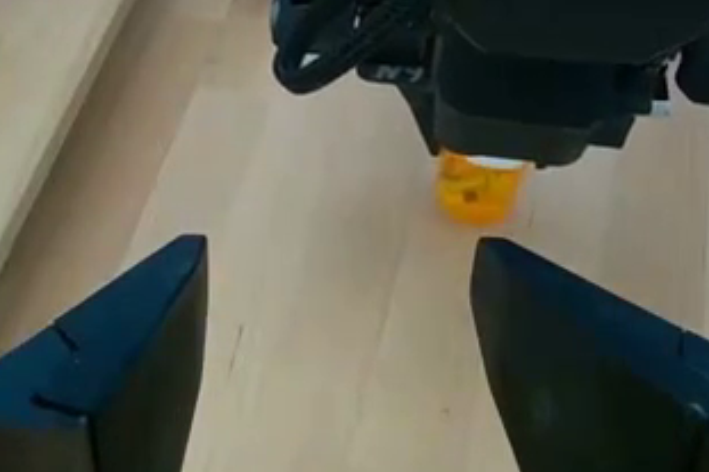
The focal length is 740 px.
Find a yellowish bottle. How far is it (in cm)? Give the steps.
Pixel: (477, 183)
Edges: (435, 185), (519, 195)
Size in pixels = √((519 − 435)² + (195 − 185)²) = 85 px
True size ≈ 3.9 cm
Distance = focal length × true size ÷ size in pixels = 740 × 3.9 ÷ 85 = 34.0 cm
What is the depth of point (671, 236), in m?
0.362
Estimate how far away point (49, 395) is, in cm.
6.3
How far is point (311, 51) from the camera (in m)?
0.275
